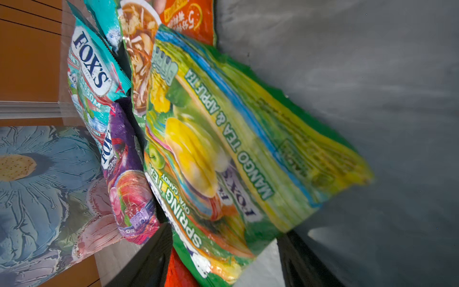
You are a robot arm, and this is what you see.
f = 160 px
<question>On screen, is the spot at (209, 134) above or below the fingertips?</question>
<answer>above</answer>
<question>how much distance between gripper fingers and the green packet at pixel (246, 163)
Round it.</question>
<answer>5 cm</answer>
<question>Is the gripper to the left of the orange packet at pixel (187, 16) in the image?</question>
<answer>no</answer>
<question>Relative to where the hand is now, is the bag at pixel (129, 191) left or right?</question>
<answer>left</answer>
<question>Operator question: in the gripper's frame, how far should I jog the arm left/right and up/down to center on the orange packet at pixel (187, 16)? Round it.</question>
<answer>left: 2 cm; up: 11 cm</answer>
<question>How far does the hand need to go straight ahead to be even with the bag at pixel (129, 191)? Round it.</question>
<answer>6 cm</answer>
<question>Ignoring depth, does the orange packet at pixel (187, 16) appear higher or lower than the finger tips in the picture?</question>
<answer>higher</answer>
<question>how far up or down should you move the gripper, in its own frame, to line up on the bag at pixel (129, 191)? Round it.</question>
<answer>down: 3 cm</answer>
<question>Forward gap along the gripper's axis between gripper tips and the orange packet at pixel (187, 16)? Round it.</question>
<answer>7 cm</answer>
